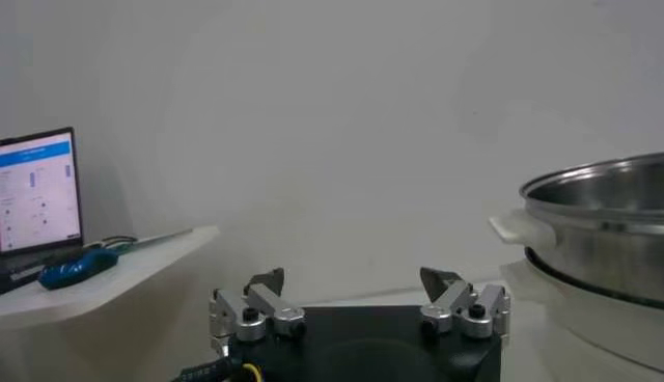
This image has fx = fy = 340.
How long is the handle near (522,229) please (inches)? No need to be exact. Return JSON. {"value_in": 3}
